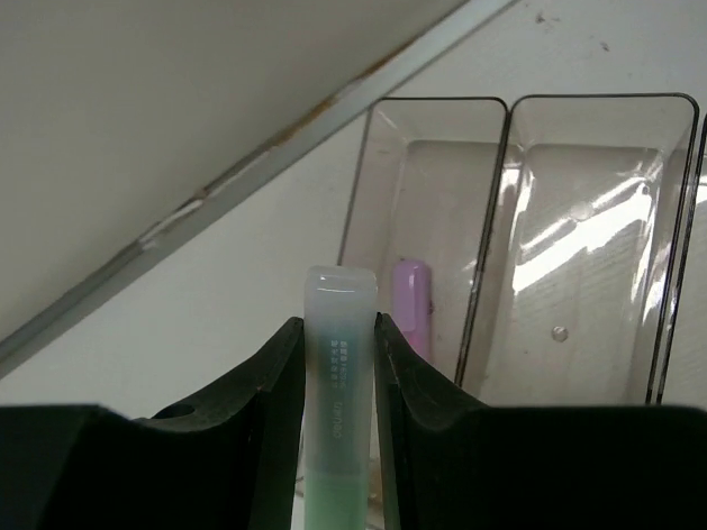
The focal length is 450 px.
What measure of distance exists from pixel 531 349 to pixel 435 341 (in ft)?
0.184

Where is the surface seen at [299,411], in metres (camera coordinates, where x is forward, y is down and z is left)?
(0.117, 0.039, 0.014)

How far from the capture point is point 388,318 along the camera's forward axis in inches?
5.43

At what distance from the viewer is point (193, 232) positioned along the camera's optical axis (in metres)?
0.403

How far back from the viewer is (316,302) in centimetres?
13.0

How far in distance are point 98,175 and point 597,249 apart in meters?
0.354

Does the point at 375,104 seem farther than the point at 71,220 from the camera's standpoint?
No

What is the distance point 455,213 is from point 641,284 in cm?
11.2

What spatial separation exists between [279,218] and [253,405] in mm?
293

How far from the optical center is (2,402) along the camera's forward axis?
1.618ft

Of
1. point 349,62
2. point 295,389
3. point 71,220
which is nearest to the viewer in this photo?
point 295,389

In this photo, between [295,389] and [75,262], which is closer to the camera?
[295,389]

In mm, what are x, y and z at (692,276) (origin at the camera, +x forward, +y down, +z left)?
(229, 6, -179)

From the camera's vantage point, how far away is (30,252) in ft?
1.283

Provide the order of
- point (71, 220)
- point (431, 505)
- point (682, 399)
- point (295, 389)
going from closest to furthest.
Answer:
point (431, 505)
point (295, 389)
point (682, 399)
point (71, 220)

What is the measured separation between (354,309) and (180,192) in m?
0.319

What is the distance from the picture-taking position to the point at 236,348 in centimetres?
35.9

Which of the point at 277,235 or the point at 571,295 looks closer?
the point at 571,295

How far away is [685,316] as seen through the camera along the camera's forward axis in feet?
0.751

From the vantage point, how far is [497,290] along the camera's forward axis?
10.59 inches

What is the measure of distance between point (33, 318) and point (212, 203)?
0.888 ft

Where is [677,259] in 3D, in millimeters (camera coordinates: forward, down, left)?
(233, -3, -173)

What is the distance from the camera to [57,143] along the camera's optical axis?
303 millimetres
